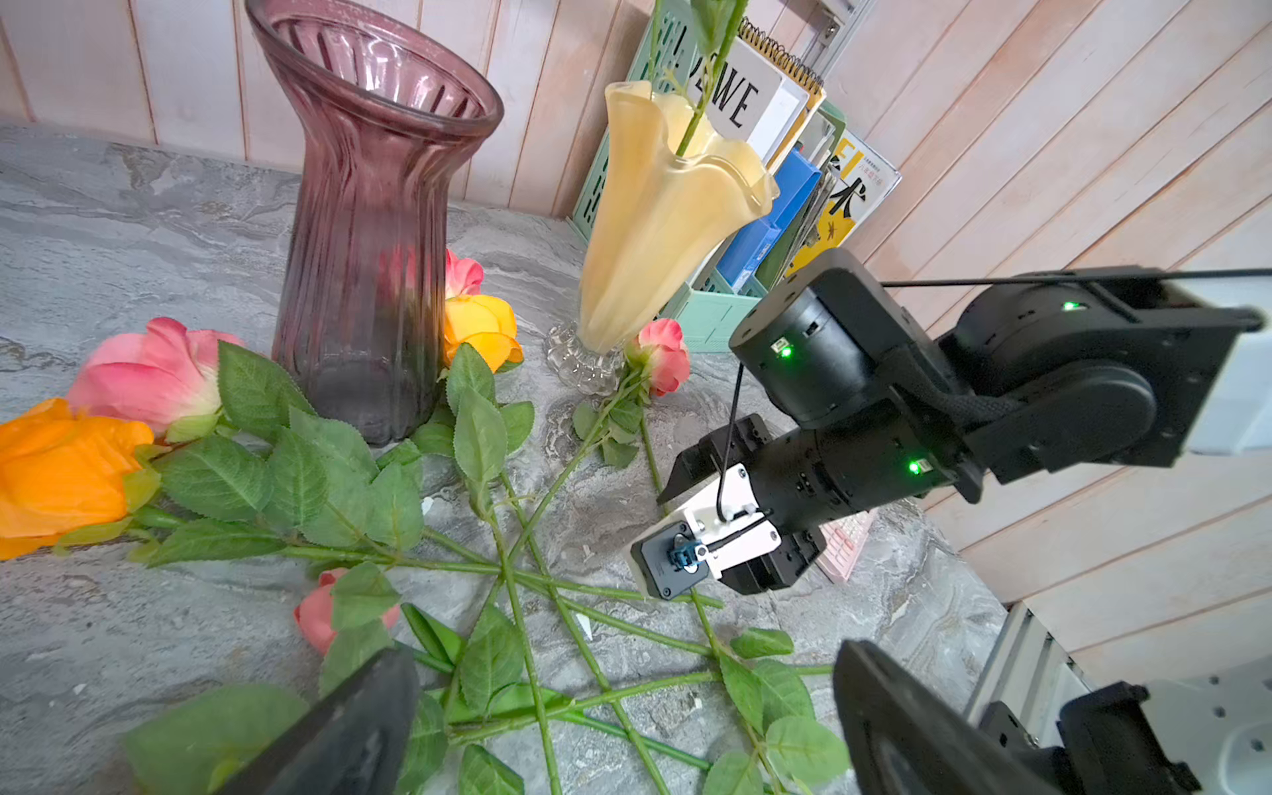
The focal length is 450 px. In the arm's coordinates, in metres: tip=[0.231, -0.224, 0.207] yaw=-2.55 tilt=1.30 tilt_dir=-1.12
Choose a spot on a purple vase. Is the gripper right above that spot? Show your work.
Purple vase: at (399, 111)
Spot straight below the gripper: (451, 793)
Error right in the picture ≈ -0.101 m
Error up in the picture ≈ 0.160 m
Picture right, in the arm's axes = (cos(yaw), sin(yaw)) = (cos(-2.55), sin(-2.55)) = (-0.830, -0.558)
Picture up, in the arm's axes = (-sin(yaw), cos(yaw)) = (0.558, -0.830)
Move = error right * picture right + error up * picture up = -0.101 * (-0.830, -0.558) + 0.160 * (0.558, -0.830) = (0.173, -0.076) m
Goal = tip + move = (0.231, -0.224) + (0.173, -0.076) = (0.404, -0.300) m
Length of the move = sqrt(0.173^2 + (-0.076)^2) = 0.189 m
Lined up (within 0.02 m)? 0.189 >= 0.02, so no
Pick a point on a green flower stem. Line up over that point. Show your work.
Green flower stem: at (572, 625)
Spot straight below the gripper: (451, 793)
Error right in the picture ≈ 0.055 m
Error up in the picture ≈ 0.084 m
Picture right, in the arm's axes = (cos(yaw), sin(yaw)) = (cos(-2.55), sin(-2.55)) = (-0.830, -0.558)
Picture up, in the arm's axes = (-sin(yaw), cos(yaw)) = (0.558, -0.830)
Move = error right * picture right + error up * picture up = 0.055 * (-0.830, -0.558) + 0.084 * (0.558, -0.830) = (0.001, -0.100) m
Goal = tip + move = (0.231, -0.224) + (0.001, -0.100) = (0.232, -0.324) m
Length of the move = sqrt(0.001^2 + (-0.100)^2) = 0.100 m
Lined up to begin with (within 0.02 m)? 0.100 >= 0.02, so no
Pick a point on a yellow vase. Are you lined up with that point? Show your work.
Yellow vase: at (673, 203)
Spot straight below the gripper: (451, 793)
Error right in the picture ≈ 0.037 m
Error up in the picture ≈ 0.268 m
Picture right, in the arm's axes = (cos(yaw), sin(yaw)) = (cos(-2.55), sin(-2.55)) = (-0.830, -0.558)
Picture up, in the arm's axes = (-sin(yaw), cos(yaw)) = (0.558, -0.830)
Move = error right * picture right + error up * picture up = 0.037 * (-0.830, -0.558) + 0.268 * (0.558, -0.830) = (0.119, -0.243) m
Goal = tip + move = (0.231, -0.224) + (0.119, -0.243) = (0.350, -0.467) m
Length of the move = sqrt(0.119^2 + (-0.243)^2) = 0.271 m
Lined up (within 0.02 m)? 0.271 >= 0.02, so no
